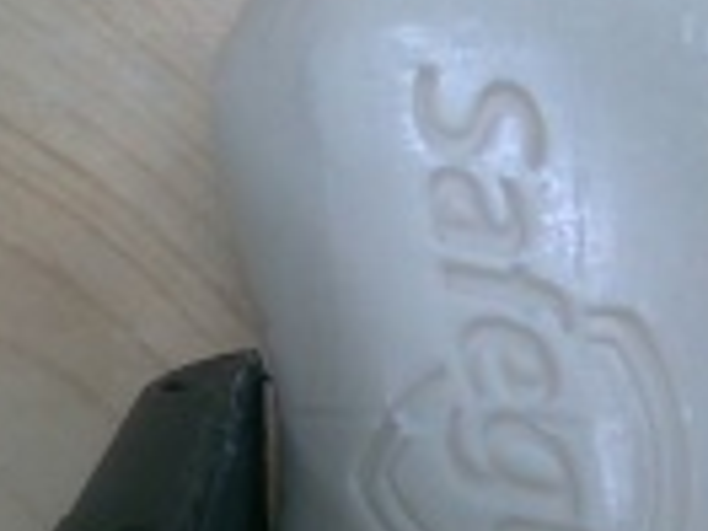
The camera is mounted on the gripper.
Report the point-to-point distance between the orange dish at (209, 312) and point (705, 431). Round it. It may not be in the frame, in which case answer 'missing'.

missing

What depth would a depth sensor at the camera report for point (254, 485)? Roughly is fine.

89 mm

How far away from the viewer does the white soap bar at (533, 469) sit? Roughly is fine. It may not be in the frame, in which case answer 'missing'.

79 mm

